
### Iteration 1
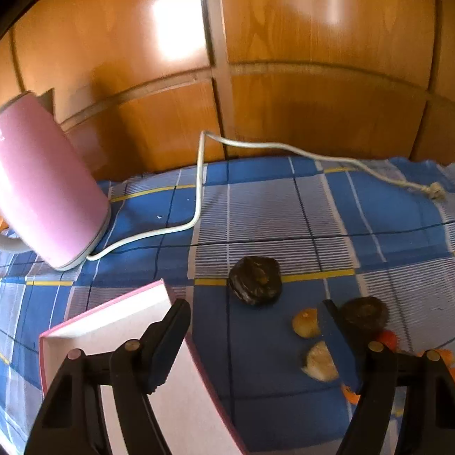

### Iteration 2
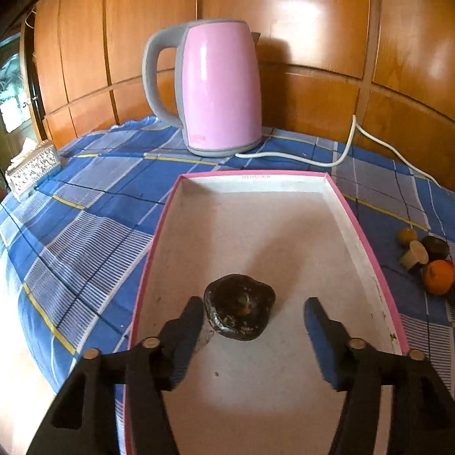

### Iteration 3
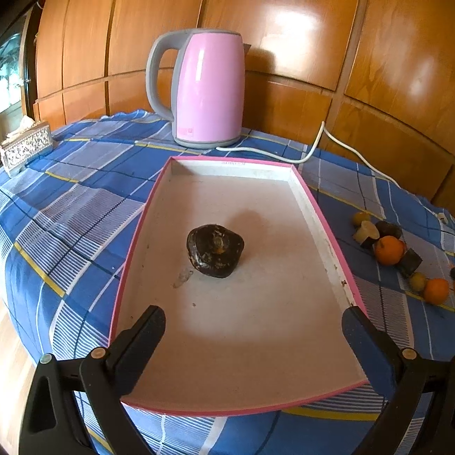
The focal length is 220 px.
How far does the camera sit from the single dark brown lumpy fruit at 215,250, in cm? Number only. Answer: 17.5
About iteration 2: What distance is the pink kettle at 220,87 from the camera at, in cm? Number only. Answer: 25.2
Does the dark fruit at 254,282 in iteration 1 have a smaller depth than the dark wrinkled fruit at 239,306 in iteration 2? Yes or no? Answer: no
